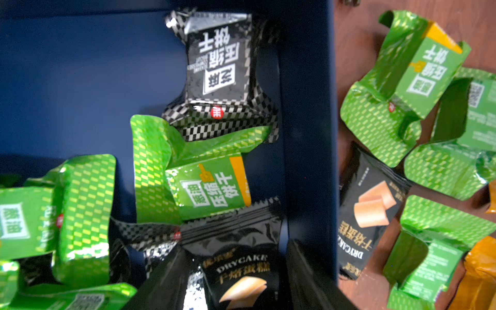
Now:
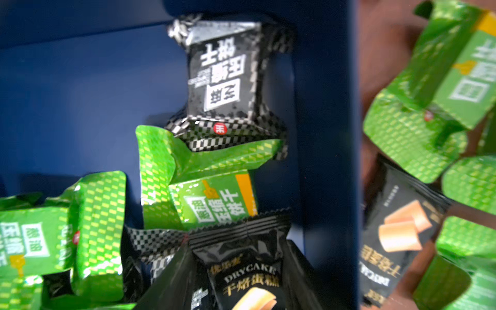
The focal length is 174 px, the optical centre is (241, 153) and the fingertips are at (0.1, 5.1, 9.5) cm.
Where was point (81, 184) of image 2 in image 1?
[67, 165]
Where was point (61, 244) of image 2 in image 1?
[43, 225]
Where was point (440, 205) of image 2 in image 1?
[402, 186]
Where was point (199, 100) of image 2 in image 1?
[198, 84]
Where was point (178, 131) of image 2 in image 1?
[176, 117]
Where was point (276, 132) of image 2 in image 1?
[268, 113]
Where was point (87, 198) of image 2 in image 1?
[73, 180]
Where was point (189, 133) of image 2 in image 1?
[187, 119]
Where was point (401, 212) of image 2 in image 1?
[372, 192]
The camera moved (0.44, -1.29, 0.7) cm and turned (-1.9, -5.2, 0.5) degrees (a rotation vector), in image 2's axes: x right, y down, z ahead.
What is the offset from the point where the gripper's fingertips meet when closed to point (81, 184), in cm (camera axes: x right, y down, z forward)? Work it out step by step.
Match in image 1: (67, 165)
Lens distortion: small
Without the rotation = (67, 165) rotated by (1.9, 5.2, -0.5) degrees = (96, 160)
Disparity in y = 160 − 184 = -24 px
Pixels from centre = 160 − 153 = 7 px
Depth = (focal length × move down − pixels from centre × move ahead) ÷ disparity = (174 × (-1.29) − 7 × 0.7) ÷ (-24) = (-224.46 − 4.9) ÷ (-24) = -229.36 ÷ (-24) = 9.6 cm
Right of the camera = (x − centre x) × depth ÷ focal length = (81 − 241) × 9.6 ÷ 174 = -8.8 cm
Down from the camera = (y − centre y) × depth ÷ focal length = (184 − 153) × 9.6 ÷ 174 = 1.7 cm
From the fingertips = (right, down, depth) − fingertips = (-8.8, 1.7, 9.6) − (0.1, 5.1, 9.5) = (-8.9, -3.4, 0.1) cm
Is that point where the fingertips would close? no
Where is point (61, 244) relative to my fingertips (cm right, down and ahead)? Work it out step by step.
Match in image 1: (43, 225)
Lens distortion: small
Without the rotation = (43, 225) rotated by (1.9, 5.2, -0.5) degrees = (79, 214)
Disparity in y = 214 − 244 = -30 px
Pixels from centre = 214 − 153 = 61 px
Depth = (focal length × move down − pixels from centre × move ahead) ÷ disparity = (174 × (-1.29) − 61 × 0.7) ÷ (-30) = (-224.46 − 42.7) ÷ (-30) = -267.16 ÷ (-30) = 8.9 cm
Right of the camera ≈ -9.3 cm
Down from the camera ≈ 4.4 cm
From the fingertips = (right, down, depth) − fingertips = (-9.3, 4.4, 8.9) − (0.1, 5.1, 9.5) = (-9.4, -0.7, -0.6) cm
Is that point where the fingertips would close? no
